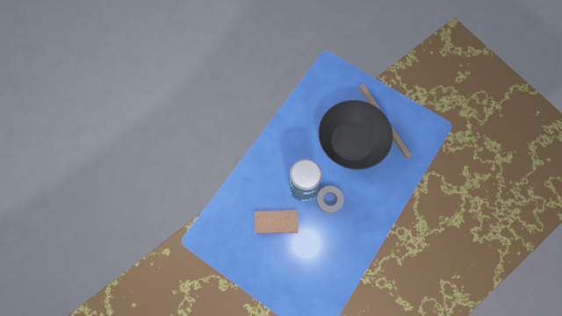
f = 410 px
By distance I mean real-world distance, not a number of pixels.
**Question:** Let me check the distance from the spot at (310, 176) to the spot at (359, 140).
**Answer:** about 211 mm

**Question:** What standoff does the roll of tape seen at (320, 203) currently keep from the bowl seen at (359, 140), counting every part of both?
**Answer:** about 51 mm

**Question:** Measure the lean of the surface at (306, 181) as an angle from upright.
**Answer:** about 90 degrees

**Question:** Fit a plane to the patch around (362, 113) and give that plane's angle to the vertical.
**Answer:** about 38 degrees

